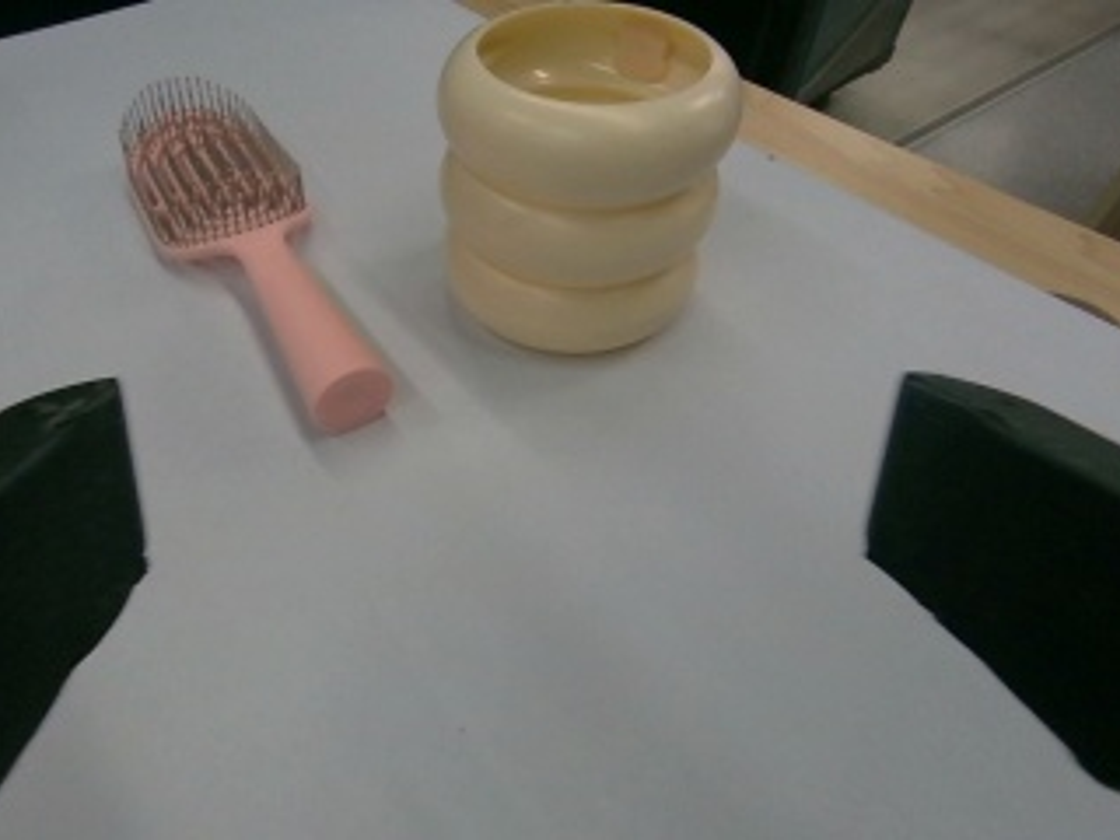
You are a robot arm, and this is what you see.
In this photo, of the pink hairbrush seen at <211, 173> and the handle seen at <341, 376>, the one closer to the camera is the handle.
The handle seen at <341, 376> lies at a distance from the pink hairbrush seen at <211, 173> of about 16.1 cm.
For the handle seen at <341, 376>, the width is 2.5 cm.
